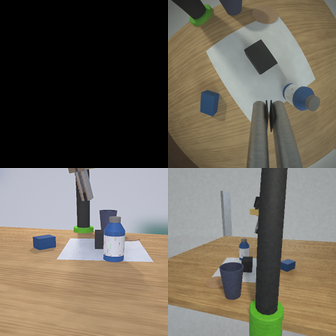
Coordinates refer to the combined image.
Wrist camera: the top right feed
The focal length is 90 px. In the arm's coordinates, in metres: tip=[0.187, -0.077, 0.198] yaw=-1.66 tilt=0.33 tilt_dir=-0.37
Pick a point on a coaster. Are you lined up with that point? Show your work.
Coaster: pixel (265, 14)
Going straight down, the gripper lands at: (258, 87)
Offset right in the image: about 0.019 m
Offset up in the image: about 0.231 m
Image right, in the arm's axes = (cos(yaw), sin(yaw)) = (cos(-1.66), sin(-1.66)) = (-0.089, -0.996)
Image up, in the arm's axes = (-sin(yaw), cos(yaw)) = (0.996, -0.089)
Move = offset right * image right + offset up * image up = 0.019 * (-0.089, -0.996) + 0.231 * (0.996, -0.089) = (0.228, -0.039) m
Goal = tip + move = (0.187, -0.077) + (0.228, -0.039) = (0.415, -0.116) m
Length of the move = sqrt(0.228^2 + (-0.039)^2) = 0.231 m
Lined up (within 0.02 m)? 0.231 >= 0.02, so no
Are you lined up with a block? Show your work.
Block: pixel (260, 56)
Going straight down, the gripper lands at: (258, 87)
Offset right in the image: about 0.001 m
Offset up in the image: about 0.074 m
Image right, in the arm's axes = (cos(yaw), sin(yaw)) = (cos(-1.66), sin(-1.66)) = (-0.089, -0.996)
Image up, in the arm's axes = (-sin(yaw), cos(yaw)) = (0.996, -0.089)
Move = offset right * image right + offset up * image up = 0.001 * (-0.089, -0.996) + 0.074 * (0.996, -0.089) = (0.074, -0.008) m
Goal = tip + move = (0.187, -0.077) + (0.074, -0.008) = (0.261, -0.085) m
Length of the move = sqrt(0.074^2 + (-0.008)^2) = 0.074 m
Lined up (within 0.02 m)? 0.074 >= 0.02, so no
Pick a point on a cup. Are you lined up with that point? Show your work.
Cup: pixel (232, 6)
Going straight down, the gripper lands at: (258, 87)
Offset right in the image: about -0.076 m
Offset up in the image: about 0.225 m
Image right, in the arm's axes = (cos(yaw), sin(yaw)) = (cos(-1.66), sin(-1.66)) = (-0.089, -0.996)
Image up, in the arm's axes = (-sin(yaw), cos(yaw)) = (0.996, -0.089)
Move = offset right * image right + offset up * image up = -0.076 * (-0.089, -0.996) + 0.225 * (0.996, -0.089) = (0.231, 0.056) m
Goal = tip + move = (0.187, -0.077) + (0.231, 0.056) = (0.418, -0.021) m
Length of the move = sqrt(0.231^2 + 0.056^2) = 0.238 m
Lined up (within 0.02 m)? 0.238 >= 0.02, so no
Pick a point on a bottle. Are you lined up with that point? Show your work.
Bottle: pixel (301, 97)
Going straight down, the gripper lands at: (258, 87)
Offset right in the image: about 0.080 m
Offset up in the image: about -0.009 m
Image right, in the arm's axes = (cos(yaw), sin(yaw)) = (cos(-1.66), sin(-1.66)) = (-0.089, -0.996)
Image up, in the arm's axes = (-sin(yaw), cos(yaw)) = (0.996, -0.089)
Move = offset right * image right + offset up * image up = 0.080 * (-0.089, -0.996) + (-0.009) * (0.996, -0.089) = (-0.016, -0.079) m
Goal = tip + move = (0.187, -0.077) + (-0.016, -0.079) = (0.171, -0.156) m
Length of the move = sqrt((-0.016)^2 + (-0.079)^2) = 0.081 m
Lined up (within 0.02 m)? 0.081 >= 0.02, so no
